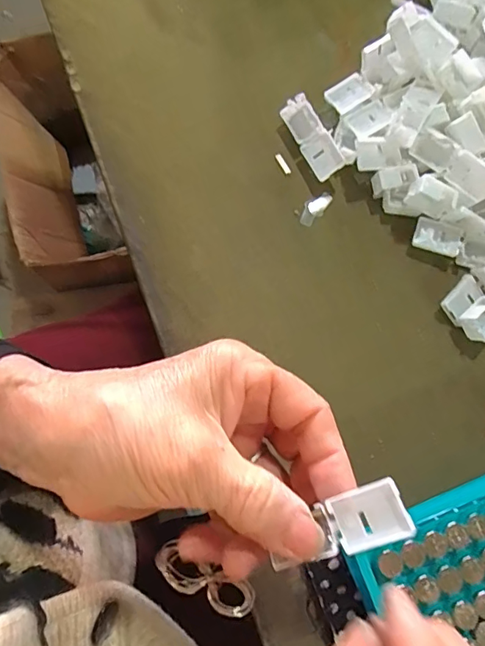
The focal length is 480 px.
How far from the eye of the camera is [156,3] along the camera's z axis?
33.7 cm

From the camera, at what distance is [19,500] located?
27.3 centimetres

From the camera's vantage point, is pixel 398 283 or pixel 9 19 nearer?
pixel 398 283

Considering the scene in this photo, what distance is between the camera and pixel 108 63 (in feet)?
1.070

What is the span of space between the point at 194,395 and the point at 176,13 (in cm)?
28.6

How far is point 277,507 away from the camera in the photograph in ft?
0.555

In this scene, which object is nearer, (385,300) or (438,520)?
(438,520)

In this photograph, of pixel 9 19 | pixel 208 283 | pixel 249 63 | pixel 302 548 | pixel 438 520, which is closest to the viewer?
pixel 302 548

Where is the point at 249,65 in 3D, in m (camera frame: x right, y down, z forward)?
(0.005, -0.172, 0.319)

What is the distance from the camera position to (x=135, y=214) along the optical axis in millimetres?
294

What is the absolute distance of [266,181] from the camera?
1.000ft

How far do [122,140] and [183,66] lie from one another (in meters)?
0.071

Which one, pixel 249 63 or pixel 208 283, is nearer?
pixel 208 283

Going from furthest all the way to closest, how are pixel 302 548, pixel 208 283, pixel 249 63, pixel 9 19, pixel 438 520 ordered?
pixel 9 19 → pixel 249 63 → pixel 208 283 → pixel 438 520 → pixel 302 548

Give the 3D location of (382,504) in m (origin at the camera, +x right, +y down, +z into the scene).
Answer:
(0.050, 0.065, 0.170)

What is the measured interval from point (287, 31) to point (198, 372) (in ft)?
0.878

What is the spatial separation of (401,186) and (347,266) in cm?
6.0

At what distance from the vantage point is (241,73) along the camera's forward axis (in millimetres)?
318

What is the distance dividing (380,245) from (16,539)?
0.266 meters

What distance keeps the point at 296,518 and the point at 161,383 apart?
2.75 inches

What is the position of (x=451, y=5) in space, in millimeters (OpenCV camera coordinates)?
(140, -213, 321)

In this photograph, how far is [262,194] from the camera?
0.991 feet

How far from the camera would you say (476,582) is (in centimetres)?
22.0
